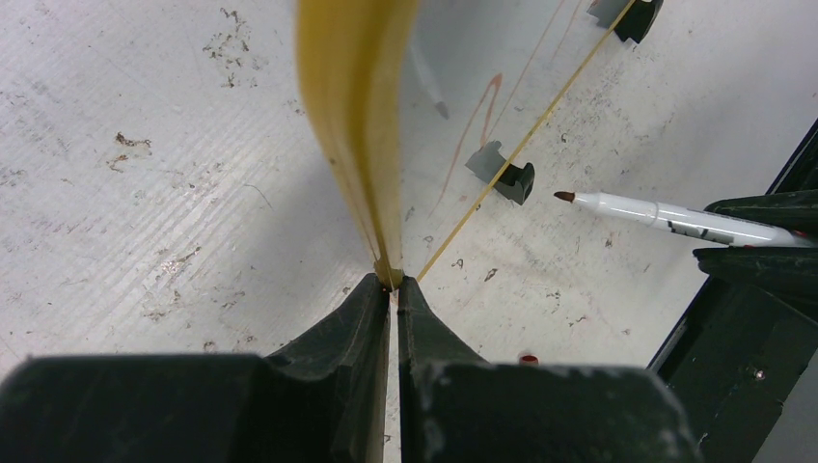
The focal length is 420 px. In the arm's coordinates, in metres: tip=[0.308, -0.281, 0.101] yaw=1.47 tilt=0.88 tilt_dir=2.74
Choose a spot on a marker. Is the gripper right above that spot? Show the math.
Marker: at (705, 226)
Going straight down, the gripper lands at: (345, 258)
Offset right in the picture ≈ 0.104 m
Offset up in the picture ≈ 0.022 m
Picture right, in the arm's axes = (cos(yaw), sin(yaw)) = (cos(1.47), sin(1.47)) = (0.101, 0.995)
Picture up, in the arm's axes = (-sin(yaw), cos(yaw)) = (-0.995, 0.101)
Move = offset right × picture right + offset up × picture up = 0.104 × (0.101, 0.995) + 0.022 × (-0.995, 0.101) = (-0.011, 0.106) m
Target = tip + move = (0.308, -0.281) + (-0.011, 0.106) = (0.297, -0.175) m
Distance to move = √((-0.011)² + 0.106²) = 0.107 m
Lined up (within 0.02 m)? 0.107 ≥ 0.02, so no
